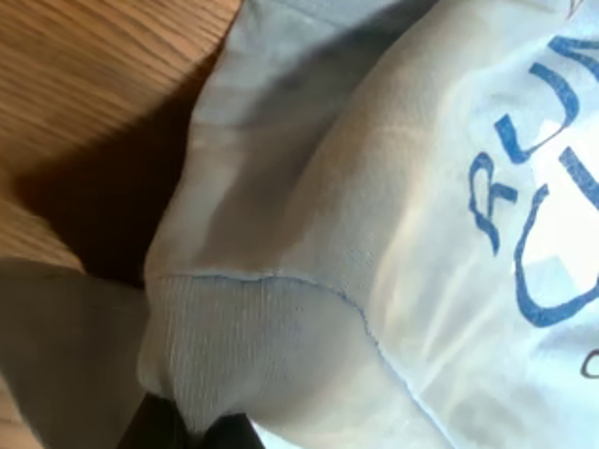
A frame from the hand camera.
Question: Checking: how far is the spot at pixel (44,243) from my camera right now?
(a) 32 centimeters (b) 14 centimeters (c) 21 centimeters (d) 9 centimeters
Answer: (c)

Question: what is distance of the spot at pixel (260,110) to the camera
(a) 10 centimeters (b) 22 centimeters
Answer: (b)

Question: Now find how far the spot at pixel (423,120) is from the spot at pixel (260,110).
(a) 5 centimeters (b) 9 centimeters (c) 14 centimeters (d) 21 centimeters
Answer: (a)

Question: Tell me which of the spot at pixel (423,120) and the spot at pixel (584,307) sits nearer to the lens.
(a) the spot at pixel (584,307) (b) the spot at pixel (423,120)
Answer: (b)

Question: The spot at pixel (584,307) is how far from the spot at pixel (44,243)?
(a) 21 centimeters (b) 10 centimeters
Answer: (a)

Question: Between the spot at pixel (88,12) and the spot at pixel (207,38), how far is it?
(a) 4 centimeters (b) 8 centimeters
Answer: (a)

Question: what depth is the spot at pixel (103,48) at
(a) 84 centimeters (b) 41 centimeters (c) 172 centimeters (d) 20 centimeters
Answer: (d)

